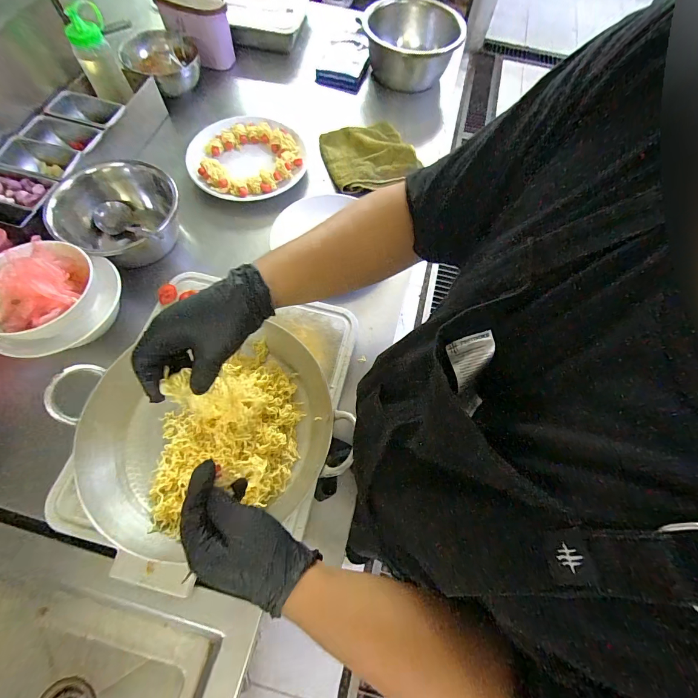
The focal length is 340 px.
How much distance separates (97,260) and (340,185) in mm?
489

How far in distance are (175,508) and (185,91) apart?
982 millimetres

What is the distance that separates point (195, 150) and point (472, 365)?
0.82 metres

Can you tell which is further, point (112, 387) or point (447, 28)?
point (447, 28)

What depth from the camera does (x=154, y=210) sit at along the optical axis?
2.305 ft

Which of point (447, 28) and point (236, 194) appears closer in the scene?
point (236, 194)

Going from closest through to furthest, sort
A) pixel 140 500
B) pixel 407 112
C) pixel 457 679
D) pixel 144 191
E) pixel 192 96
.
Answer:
pixel 457 679
pixel 140 500
pixel 144 191
pixel 192 96
pixel 407 112

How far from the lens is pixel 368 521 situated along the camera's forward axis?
1.153 feet

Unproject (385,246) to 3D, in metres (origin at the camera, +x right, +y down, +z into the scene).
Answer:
(0.042, -0.117, 0.383)

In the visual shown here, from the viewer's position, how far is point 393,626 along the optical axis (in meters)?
0.27

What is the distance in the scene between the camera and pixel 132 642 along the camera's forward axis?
0.44 meters

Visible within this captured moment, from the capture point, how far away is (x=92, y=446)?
1.466 ft

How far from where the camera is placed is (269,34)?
3.118ft

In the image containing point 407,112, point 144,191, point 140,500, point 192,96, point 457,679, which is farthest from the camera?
point 407,112

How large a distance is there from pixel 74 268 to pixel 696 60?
0.71 m

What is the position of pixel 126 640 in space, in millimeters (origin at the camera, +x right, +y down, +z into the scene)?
(-290, 379, 438)

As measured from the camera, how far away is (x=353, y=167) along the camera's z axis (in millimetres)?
763

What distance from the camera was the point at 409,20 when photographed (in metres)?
0.87

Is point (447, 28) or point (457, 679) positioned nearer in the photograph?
point (457, 679)

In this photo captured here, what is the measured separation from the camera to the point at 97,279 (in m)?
0.54

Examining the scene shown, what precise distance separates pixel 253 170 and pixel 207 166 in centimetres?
9.9

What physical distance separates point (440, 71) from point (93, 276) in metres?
0.96

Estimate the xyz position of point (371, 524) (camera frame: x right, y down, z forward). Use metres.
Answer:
(0.023, 0.182, 0.348)
